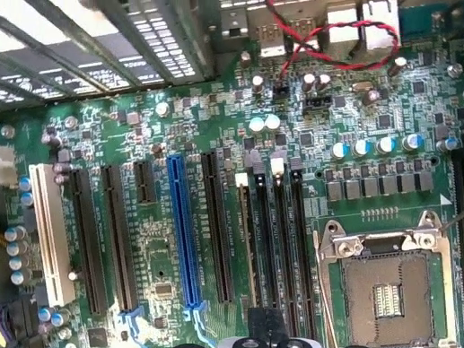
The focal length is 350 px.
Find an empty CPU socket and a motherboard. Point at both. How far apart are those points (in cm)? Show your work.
Empty CPU socket: at (387, 296), depth ≈ 20.8 cm
Motherboard: at (174, 134), depth ≈ 21.3 cm
Difference across the image ≈ 16.0 cm
Depth difference = 21.3 − 20.8 = 0.5 cm
Distance = √(difference across the image² + depth difference²) = √(16.0² + 0.5²) = 16.0 cm
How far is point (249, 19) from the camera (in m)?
0.178
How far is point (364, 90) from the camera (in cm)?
20.3
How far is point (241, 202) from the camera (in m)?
0.203
